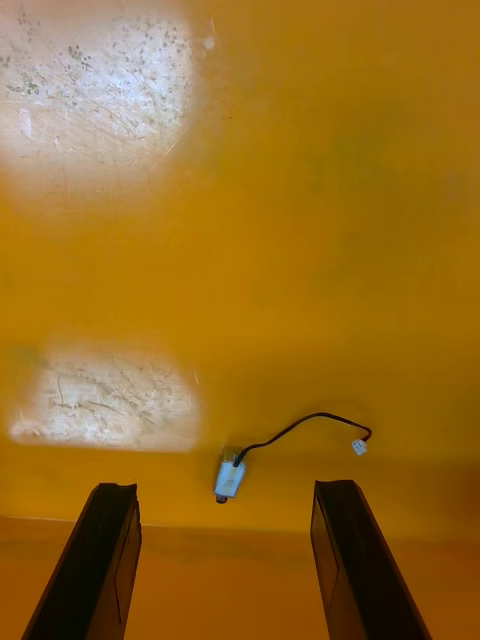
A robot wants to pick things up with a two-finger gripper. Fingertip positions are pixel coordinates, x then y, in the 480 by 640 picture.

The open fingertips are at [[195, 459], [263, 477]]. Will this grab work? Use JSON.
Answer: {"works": true}

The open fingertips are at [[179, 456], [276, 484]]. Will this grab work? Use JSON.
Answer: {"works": true}

